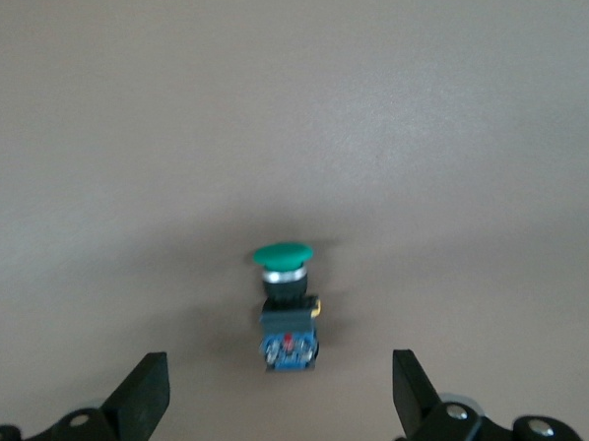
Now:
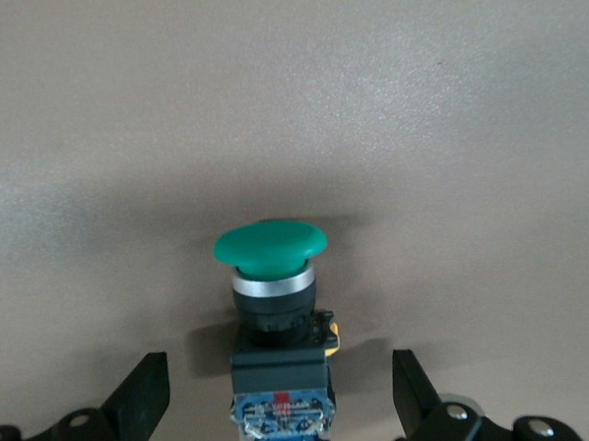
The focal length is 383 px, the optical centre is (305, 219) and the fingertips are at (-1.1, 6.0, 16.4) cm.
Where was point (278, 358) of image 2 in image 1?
[286, 315]
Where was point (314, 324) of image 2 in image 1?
[306, 300]
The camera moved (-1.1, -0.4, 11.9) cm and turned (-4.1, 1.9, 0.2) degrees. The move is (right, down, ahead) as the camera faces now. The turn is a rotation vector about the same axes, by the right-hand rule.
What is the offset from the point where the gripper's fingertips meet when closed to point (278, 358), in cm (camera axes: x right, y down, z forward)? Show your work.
Match in image 1: (286, 315)
Lens distortion: small
Corrected for the turn = (286, 315) rotated by (4.1, -1.9, -0.2) degrees = (274, 287)
Shift in y = 287 - 358 = -71 px
Pixels from centre = 287 - 219 = 68 px
Depth = (focal length × move down - pixels from centre × move ahead) / shift = (383 × (-0.4) - 68 × 11.9) / (-71) = (-153.2 - 809.2) / (-71) = -962.4 / (-71) = 13.6 cm
Right of the camera = (x - centre x) × depth / focal length = (278 - 305) × 13.6 / 383 = -1.0 cm
Down from the camera = (y - centre y) × depth / focal length = (358 - 219) × 13.6 / 383 = 4.9 cm
Offset = (right, down, depth) - fingertips = (-1.0, 4.9, 13.6) - (-1.1, 6.0, 16.4) = (0.1, -1.1, -2.8) cm
Is that point where the fingertips would close? maybe
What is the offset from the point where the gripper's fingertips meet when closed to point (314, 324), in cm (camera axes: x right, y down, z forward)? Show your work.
Match in image 1: (306, 300)
Lens distortion: small
Corrected for the turn = (306, 300) rotated by (4.1, -1.9, -0.2) degrees = (294, 272)
Shift in y = 272 - 324 = -52 px
Pixels from centre = 272 - 219 = 53 px
Depth = (focal length × move down - pixels from centre × move ahead) / shift = (383 × (-0.4) - 53 × 11.9) / (-52) = (-153.2 - 630.7) / (-52) = -783.9 / (-52) = 15.1 cm
Right of the camera = (x - centre x) × depth / focal length = (314 - 305) × 15.1 / 383 = 0.4 cm
Down from the camera = (y - centre y) × depth / focal length = (324 - 219) × 15.1 / 383 = 4.1 cm
Offset = (right, down, depth) - fingertips = (0.4, 4.1, 15.1) - (-1.1, 6.0, 16.4) = (1.5, -1.9, -1.3) cm
Is that point where the fingertips would close? no
